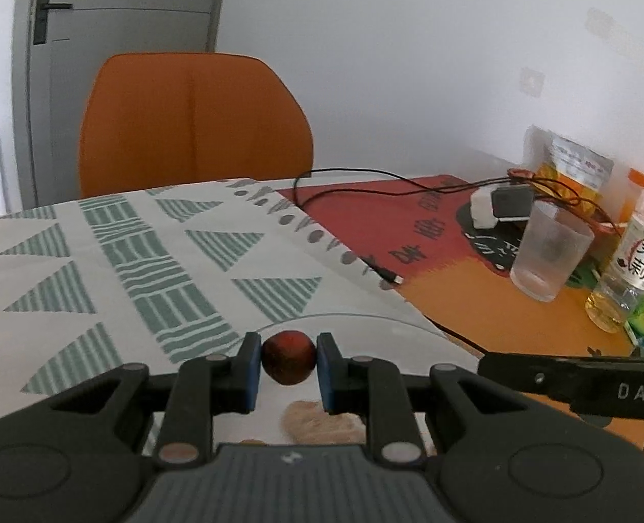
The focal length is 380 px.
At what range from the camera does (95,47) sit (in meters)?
1.118

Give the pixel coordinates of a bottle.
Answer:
(637,248)

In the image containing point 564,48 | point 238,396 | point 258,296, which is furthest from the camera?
point 564,48

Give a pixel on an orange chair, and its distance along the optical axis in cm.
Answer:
(192, 124), 67.7 cm

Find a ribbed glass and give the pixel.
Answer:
[549, 253]

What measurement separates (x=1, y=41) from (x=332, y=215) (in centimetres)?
143.9

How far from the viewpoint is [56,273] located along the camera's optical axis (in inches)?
10.35

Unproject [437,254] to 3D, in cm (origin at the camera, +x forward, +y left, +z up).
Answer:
(45.4, -14.3, 0.8)

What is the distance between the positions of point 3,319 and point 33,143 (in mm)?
1401

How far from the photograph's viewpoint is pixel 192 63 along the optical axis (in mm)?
652

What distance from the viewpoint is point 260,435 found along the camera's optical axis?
0.618 feet

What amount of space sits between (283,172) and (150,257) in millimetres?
486

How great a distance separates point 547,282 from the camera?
40.0 centimetres

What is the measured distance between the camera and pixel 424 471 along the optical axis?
5.8 cm

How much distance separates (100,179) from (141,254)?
0.990 ft

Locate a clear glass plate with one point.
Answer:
(376,319)

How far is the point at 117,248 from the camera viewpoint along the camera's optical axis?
31.2 cm

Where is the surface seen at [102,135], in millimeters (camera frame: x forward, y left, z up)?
(510, 348, 202)

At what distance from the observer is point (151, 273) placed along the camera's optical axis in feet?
0.974

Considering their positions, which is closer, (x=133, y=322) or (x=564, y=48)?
(x=133, y=322)

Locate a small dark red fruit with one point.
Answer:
(288, 356)

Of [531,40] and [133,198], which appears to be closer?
[133,198]
